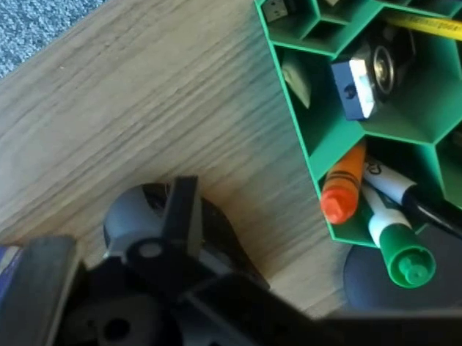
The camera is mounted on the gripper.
Teleop here, how wide is the orange crayon at pixel (345, 176) so I can set the jaws? Give it in cm. Return JSON.
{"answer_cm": 1.4}
Can I get the width of the green-capped marker at pixel (407, 256)? Give it in cm. Return JSON.
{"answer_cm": 1.6}
Estimate depth: the orange crayon at pixel (345, 176). Give it in cm. Return JSON.
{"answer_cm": 21.4}
distance from camera to the green-capped marker at pixel (407, 256)? Give it in cm. Return JSON.
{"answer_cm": 20.5}
